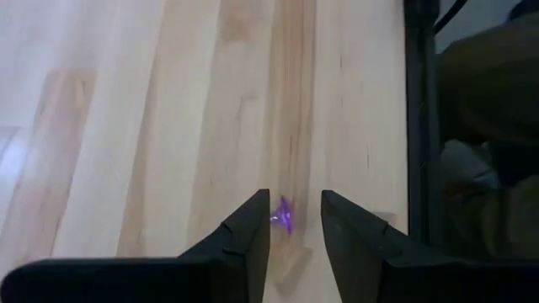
Q: Please tell me if, in the camera image, the end effector must shift up or down to be aimed at the purple trinket near <282, 215>.
A: down
Q: i need the depth for the purple trinket near <282, 215>
A: about 18cm
